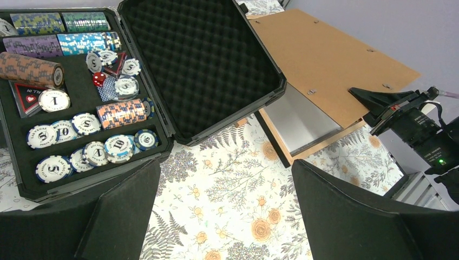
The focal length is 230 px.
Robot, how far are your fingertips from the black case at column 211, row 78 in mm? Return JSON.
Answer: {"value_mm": 285}
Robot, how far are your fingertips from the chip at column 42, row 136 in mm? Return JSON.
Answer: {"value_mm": 326}
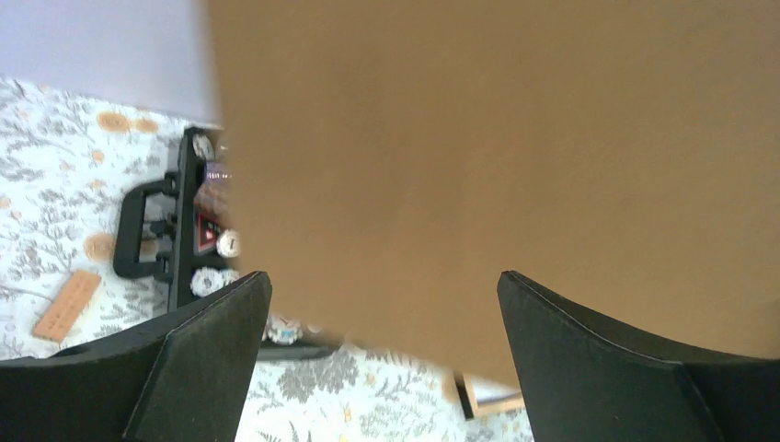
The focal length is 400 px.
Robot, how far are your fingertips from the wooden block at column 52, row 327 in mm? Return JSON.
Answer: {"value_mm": 425}
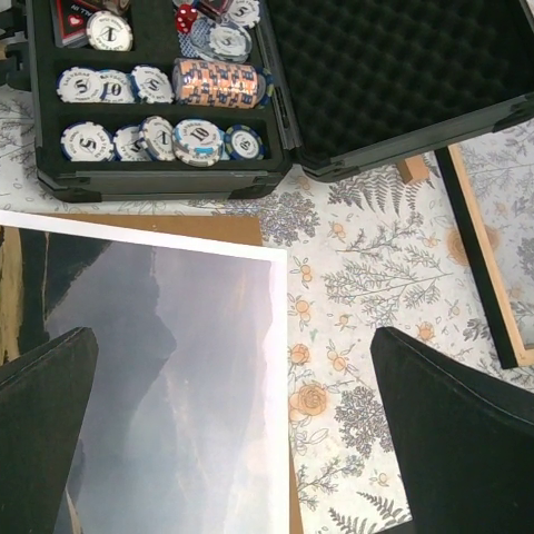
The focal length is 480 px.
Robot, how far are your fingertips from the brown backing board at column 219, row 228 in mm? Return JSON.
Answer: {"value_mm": 287}
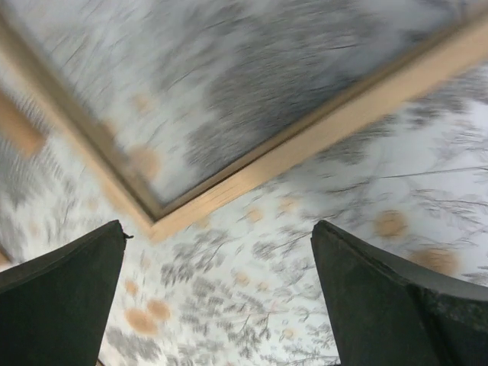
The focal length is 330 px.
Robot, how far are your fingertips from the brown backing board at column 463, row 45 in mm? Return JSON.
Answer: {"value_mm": 136}
